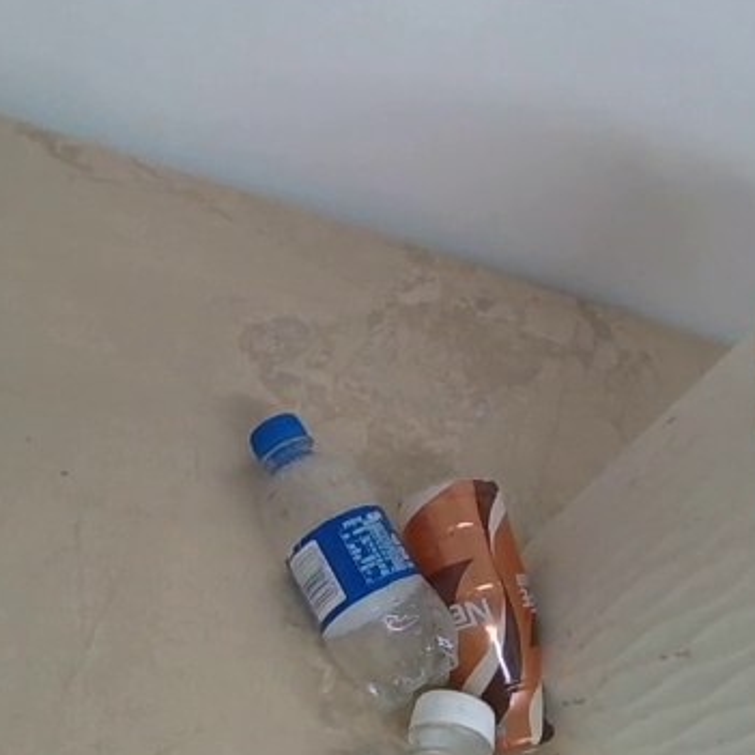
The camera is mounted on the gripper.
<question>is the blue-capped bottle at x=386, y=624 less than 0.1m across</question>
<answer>Yes.</answer>
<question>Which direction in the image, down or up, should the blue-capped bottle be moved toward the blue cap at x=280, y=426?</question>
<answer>up</answer>
